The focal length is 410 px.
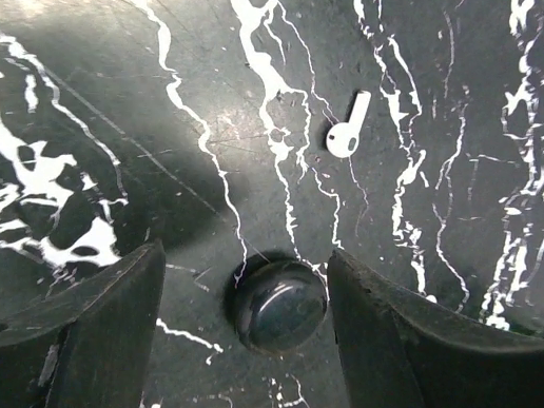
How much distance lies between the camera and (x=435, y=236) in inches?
9.97

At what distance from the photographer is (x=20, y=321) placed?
0.077m

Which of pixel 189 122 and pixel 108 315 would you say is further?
pixel 189 122

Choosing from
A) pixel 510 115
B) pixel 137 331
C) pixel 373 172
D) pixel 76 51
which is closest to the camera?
pixel 137 331

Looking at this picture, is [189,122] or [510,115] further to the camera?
[510,115]

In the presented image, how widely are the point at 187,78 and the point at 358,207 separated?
0.111 meters

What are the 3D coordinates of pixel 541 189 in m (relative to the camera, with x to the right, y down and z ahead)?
(0.181, -0.010, 0.285)

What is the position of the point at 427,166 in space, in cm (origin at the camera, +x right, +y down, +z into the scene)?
(8.5, -2.1, 23.1)

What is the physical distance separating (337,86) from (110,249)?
0.123 metres

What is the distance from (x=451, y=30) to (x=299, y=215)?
11.9 cm

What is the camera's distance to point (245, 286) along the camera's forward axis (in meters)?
0.193

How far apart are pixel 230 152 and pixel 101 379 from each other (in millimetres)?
110

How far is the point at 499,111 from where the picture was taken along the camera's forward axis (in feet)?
0.795

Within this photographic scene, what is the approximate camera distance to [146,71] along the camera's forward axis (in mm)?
151

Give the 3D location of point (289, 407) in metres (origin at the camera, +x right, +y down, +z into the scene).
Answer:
(0.010, 0.122, 0.247)

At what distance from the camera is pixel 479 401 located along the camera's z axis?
0.055 meters

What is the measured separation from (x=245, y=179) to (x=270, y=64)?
50 millimetres

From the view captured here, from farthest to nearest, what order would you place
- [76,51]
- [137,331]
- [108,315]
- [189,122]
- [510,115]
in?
[510,115], [189,122], [76,51], [137,331], [108,315]

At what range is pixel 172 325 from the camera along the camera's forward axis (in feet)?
0.629

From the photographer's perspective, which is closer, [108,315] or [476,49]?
[108,315]

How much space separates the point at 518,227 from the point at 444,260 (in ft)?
0.219

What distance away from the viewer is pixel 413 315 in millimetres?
85

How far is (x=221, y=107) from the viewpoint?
0.553 feet
